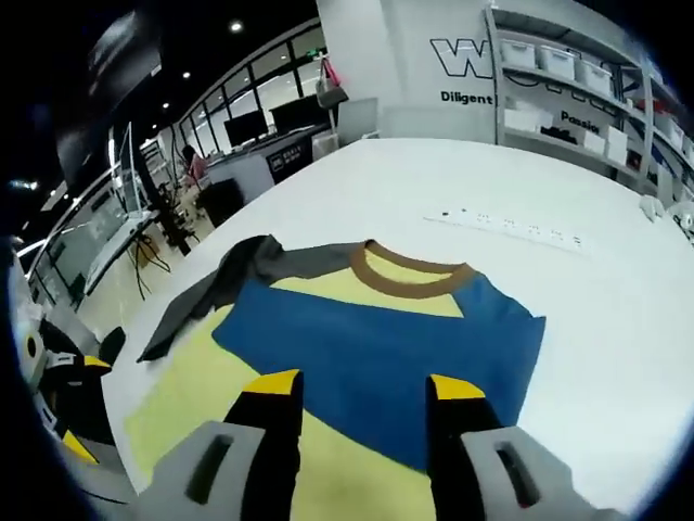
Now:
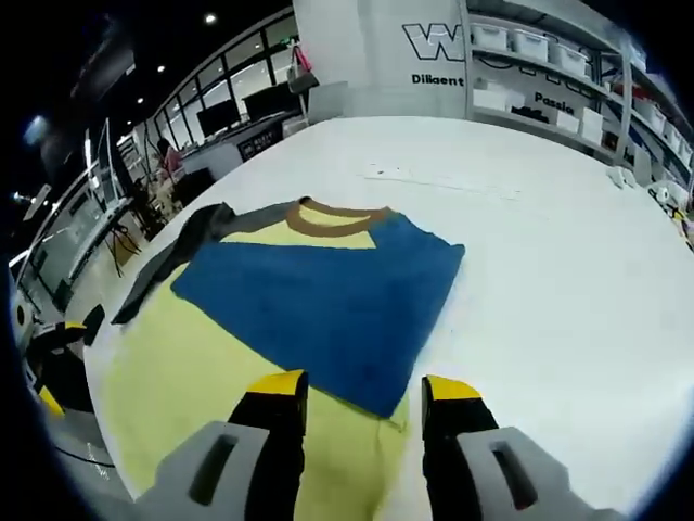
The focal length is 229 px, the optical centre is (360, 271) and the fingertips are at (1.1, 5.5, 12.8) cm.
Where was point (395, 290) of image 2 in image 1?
[484, 371]
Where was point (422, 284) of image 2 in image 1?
[510, 366]
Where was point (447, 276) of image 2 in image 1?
[532, 355]
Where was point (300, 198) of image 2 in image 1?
[364, 240]
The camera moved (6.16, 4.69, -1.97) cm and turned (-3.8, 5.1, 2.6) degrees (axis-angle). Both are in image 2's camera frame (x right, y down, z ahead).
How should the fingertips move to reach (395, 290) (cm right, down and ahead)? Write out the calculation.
Same point in image 1: (484, 371)
Lens distortion: too large to triangulate
Estimated depth ~ 18.1 cm
Right of the camera = (x - centre x) * depth / focal length = (395 - 360) * 18.1 / 229 = 2.8 cm
Down from the camera = (y - centre y) * depth / focal length = (290 - 271) * 18.1 / 229 = 1.5 cm
Offset = (right, down, depth) - fingertips = (2.8, 1.5, 18.1) - (1.1, 5.5, 12.8) = (1.7, -4.0, 5.3) cm
Is that point where the fingertips would close? no
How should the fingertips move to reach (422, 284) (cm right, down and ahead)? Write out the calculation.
Same point in image 1: (510, 366)
Lens distortion: too large to triangulate
Estimated depth ~ 18.1 cm
Right of the camera ~ 5.1 cm
Down from the camera ~ 1.1 cm
Offset = (right, down, depth) - fingertips = (5.1, 1.1, 18.1) - (1.1, 5.5, 12.8) = (4.0, -4.4, 5.3) cm
Is that point where the fingertips would close? no
